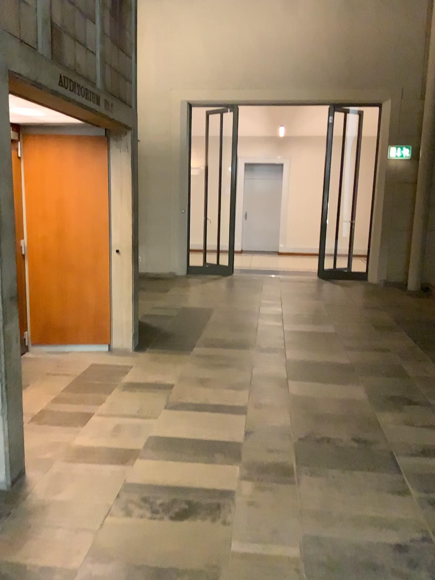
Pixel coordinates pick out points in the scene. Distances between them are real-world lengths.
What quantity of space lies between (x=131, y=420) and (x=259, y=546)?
4.93ft

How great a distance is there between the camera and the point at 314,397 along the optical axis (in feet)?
13.3

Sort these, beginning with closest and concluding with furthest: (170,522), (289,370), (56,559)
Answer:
(56,559)
(170,522)
(289,370)

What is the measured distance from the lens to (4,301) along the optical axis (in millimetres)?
2602

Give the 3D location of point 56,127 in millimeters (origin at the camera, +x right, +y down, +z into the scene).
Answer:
(-1349, -1361, 4396)

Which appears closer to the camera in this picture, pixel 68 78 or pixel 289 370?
pixel 68 78

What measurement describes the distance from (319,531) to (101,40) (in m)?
4.21

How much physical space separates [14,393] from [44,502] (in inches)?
22.2

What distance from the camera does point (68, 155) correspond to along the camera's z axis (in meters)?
4.77

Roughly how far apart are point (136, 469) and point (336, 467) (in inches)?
44.9

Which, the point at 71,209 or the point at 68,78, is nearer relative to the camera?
the point at 68,78

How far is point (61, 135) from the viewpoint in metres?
4.58

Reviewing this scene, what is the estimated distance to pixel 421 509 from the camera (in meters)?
2.66

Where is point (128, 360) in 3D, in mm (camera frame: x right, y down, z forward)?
(-818, 651, 4850)

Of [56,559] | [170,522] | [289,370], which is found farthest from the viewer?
[289,370]

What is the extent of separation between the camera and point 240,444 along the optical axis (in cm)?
328

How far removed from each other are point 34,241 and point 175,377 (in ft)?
6.09

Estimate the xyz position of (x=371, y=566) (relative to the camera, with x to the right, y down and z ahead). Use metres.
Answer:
(0.64, 1.16, 2.23)

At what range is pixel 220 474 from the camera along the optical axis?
293cm

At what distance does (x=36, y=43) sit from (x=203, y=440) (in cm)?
275

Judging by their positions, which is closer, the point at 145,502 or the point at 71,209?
the point at 145,502

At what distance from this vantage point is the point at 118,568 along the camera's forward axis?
2166mm

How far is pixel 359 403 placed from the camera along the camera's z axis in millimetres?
3989
